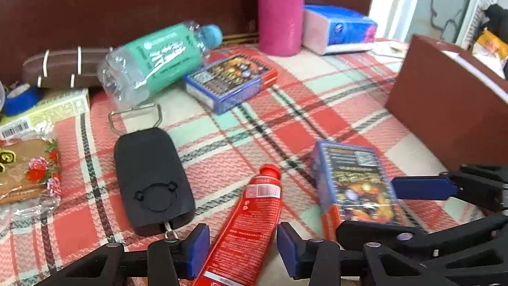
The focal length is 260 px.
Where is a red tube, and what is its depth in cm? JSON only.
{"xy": [229, 274], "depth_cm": 14.3}
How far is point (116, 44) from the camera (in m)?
0.276
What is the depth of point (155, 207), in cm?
15.8
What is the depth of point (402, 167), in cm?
22.6
